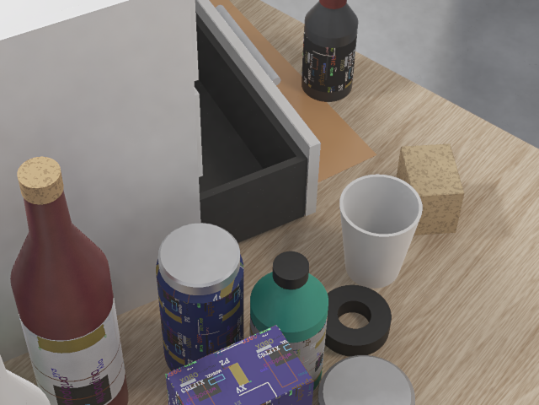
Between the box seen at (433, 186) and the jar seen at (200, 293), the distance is 11.9 inches.
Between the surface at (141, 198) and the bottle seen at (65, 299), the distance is 6.1 inches.
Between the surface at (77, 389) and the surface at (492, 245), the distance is 17.8 inches.
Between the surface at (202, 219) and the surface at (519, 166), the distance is 14.5 inches.
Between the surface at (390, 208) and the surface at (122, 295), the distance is 10.7 inches.
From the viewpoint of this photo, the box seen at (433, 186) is 42.9 inches away.
